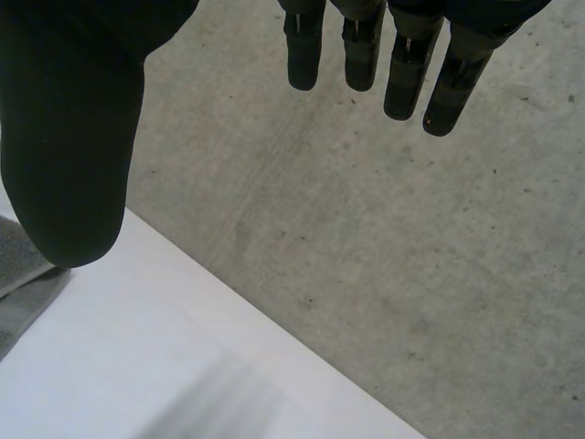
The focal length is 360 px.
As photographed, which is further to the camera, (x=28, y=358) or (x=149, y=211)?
(x=149, y=211)

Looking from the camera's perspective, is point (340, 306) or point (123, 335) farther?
point (340, 306)

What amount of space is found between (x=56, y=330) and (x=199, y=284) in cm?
28.5

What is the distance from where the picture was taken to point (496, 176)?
1.932 feet

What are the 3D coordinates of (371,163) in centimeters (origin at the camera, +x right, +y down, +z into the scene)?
(14.7, -9.5, 64.3)

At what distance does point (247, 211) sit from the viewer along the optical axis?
71.2 cm

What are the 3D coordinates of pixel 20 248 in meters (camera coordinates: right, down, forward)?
(-0.370, 0.044, 0.491)

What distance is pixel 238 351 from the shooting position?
54.4 cm

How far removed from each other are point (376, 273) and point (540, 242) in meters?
0.27

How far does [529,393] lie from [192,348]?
1.817ft

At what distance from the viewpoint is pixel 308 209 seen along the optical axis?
67.8 centimetres

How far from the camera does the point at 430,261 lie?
0.62 meters

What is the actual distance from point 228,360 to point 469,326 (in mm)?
407

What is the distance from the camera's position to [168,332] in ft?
1.63

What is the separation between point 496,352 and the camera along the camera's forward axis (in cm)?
60.3

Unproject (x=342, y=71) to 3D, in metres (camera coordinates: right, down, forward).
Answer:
(0.096, -0.262, 0.650)

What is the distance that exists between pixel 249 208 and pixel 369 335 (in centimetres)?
32.8

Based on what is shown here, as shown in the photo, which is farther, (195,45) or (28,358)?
(195,45)

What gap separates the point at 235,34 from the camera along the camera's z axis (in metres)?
0.70

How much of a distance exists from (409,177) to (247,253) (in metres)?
0.34

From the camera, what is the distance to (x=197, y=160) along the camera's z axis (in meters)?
0.73
